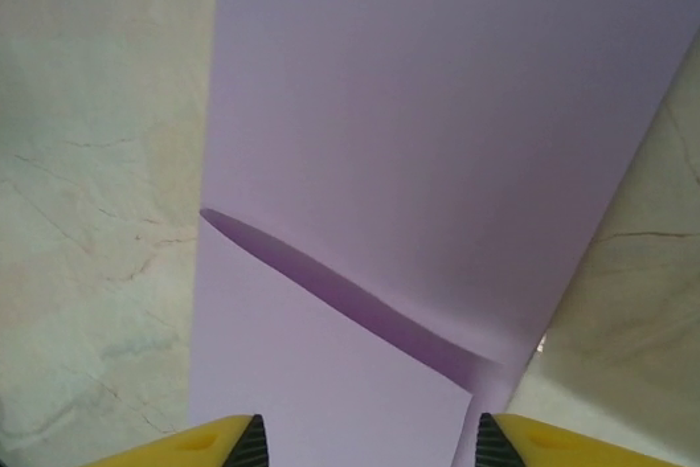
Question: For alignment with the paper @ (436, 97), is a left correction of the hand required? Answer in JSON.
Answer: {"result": false}

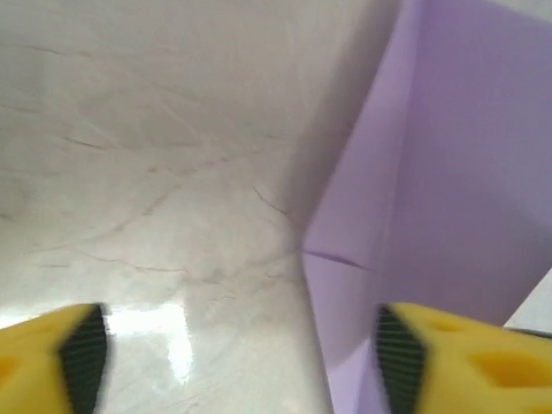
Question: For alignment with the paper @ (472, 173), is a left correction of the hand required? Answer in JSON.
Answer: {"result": false}

